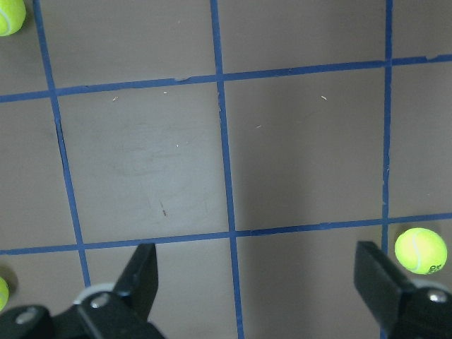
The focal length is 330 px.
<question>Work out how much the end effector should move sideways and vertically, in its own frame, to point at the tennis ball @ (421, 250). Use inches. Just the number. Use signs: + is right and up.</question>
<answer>[9.8, -5.4]</answer>
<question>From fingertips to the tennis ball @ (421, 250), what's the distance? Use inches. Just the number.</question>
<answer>16.0</answer>
